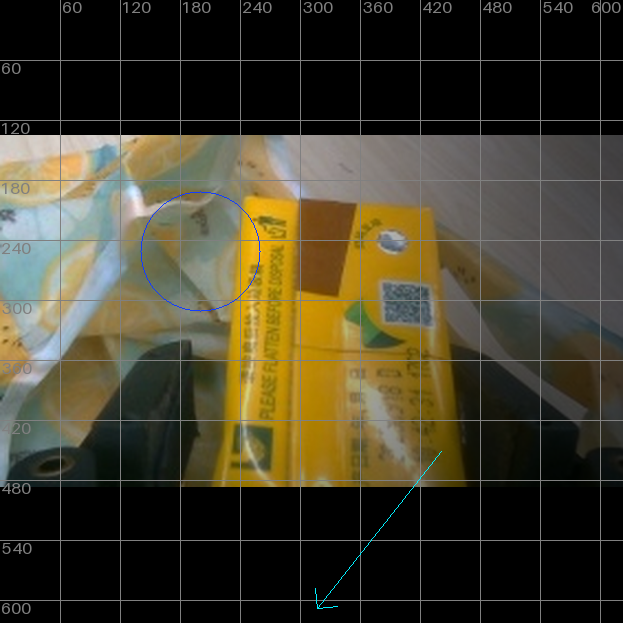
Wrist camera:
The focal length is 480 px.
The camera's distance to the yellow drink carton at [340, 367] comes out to 80 mm.
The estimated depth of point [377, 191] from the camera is 267 mm.
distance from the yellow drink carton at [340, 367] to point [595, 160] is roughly 294 mm
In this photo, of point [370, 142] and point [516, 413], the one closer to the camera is point [516, 413].
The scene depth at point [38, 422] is 163 mm.
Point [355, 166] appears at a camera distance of 275 mm.
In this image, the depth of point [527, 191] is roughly 283 mm.
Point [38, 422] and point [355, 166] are 205 mm apart.
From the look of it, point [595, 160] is 305 mm from the camera.
